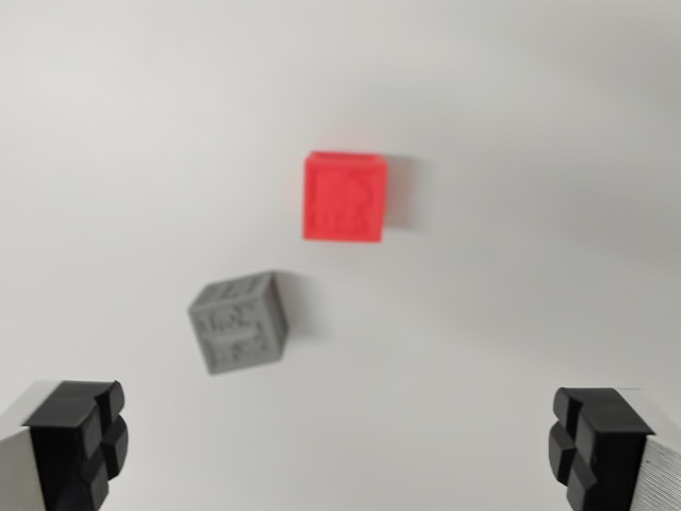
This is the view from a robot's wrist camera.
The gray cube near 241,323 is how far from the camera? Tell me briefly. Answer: About 38.1 centimeters from the camera.
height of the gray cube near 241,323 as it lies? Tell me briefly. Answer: It stands 5.3 centimeters high.
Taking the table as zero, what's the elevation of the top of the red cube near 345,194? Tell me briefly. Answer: Its top is 5.3 centimeters up.
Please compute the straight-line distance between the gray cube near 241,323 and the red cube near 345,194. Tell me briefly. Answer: Looks like 11.8 centimeters.
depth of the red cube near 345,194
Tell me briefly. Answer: The red cube near 345,194 sits about 35.6 centimeters away.
